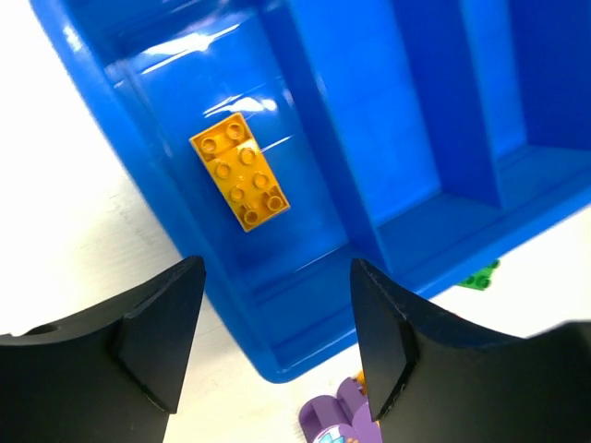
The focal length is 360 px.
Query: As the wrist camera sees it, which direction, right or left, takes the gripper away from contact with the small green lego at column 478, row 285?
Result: Left.
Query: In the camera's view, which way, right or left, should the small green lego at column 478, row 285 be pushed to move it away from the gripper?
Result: Right.
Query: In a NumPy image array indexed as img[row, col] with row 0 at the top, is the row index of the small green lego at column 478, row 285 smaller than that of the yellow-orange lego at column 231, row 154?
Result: No.
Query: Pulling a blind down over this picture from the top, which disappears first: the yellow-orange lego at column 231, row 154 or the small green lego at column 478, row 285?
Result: The yellow-orange lego.
